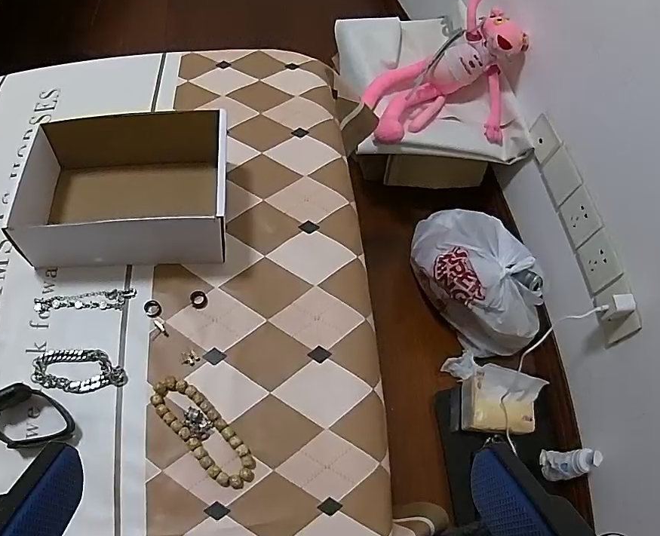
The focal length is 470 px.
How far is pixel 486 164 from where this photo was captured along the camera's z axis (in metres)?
0.938

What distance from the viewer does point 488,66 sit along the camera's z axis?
2.796 ft

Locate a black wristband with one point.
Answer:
[27, 416]

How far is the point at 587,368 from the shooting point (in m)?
0.742

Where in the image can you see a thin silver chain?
(93, 301)

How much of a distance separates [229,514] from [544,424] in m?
0.702

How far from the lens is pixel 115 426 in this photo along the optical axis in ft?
1.024

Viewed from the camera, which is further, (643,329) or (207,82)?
(643,329)

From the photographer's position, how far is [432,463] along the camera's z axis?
2.519ft

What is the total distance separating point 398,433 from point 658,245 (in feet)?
1.785

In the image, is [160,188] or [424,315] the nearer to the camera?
[160,188]

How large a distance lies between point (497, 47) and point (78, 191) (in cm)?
76.6

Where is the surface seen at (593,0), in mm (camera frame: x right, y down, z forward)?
(454, -458, 597)

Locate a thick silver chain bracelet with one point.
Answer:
(79, 370)

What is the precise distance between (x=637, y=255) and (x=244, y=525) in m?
0.674

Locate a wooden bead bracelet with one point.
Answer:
(203,432)

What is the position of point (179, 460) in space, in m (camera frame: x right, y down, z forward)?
(-0.110, 0.141, 0.310)

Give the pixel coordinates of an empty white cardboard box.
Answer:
[122,200]

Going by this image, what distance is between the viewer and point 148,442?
1.021 feet

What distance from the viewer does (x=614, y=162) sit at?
649 mm

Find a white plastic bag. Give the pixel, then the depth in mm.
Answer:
(477,275), 747 mm

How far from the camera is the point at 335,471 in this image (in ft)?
1.070
